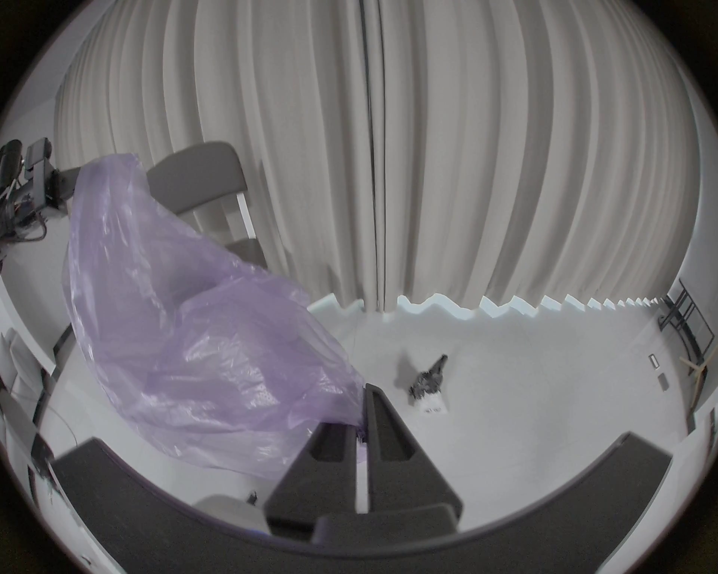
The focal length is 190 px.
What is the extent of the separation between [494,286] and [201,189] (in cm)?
124.2

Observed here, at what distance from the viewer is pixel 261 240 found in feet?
2.665

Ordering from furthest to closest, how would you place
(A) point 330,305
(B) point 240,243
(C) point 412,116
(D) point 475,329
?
(A) point 330,305, (D) point 475,329, (B) point 240,243, (C) point 412,116

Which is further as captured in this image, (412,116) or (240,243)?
(240,243)

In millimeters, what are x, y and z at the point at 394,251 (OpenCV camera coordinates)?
(136, -134, 701)

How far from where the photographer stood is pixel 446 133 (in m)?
0.467

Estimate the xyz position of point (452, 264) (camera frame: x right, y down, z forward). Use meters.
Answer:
(0.413, -0.103, 0.791)

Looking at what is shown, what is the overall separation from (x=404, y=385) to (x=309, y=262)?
63.3cm

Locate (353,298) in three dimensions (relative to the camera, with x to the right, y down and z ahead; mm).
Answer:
(-19, 54, 944)

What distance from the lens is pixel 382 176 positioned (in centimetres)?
54.3

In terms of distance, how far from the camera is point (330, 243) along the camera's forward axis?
2.411 feet

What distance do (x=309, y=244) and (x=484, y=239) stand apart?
0.698 meters

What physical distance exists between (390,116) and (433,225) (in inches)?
15.31

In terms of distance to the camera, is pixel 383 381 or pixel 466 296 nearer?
pixel 383 381

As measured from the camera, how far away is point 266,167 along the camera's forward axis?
0.564m

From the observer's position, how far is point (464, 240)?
706 millimetres

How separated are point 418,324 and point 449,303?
0.225m

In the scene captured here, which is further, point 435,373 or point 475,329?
point 475,329

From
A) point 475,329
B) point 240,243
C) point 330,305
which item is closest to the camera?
point 240,243

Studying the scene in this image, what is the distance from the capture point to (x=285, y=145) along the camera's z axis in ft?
1.771

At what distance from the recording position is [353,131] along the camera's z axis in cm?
48.3

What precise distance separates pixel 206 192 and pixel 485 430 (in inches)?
47.37

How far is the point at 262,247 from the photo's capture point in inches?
32.72
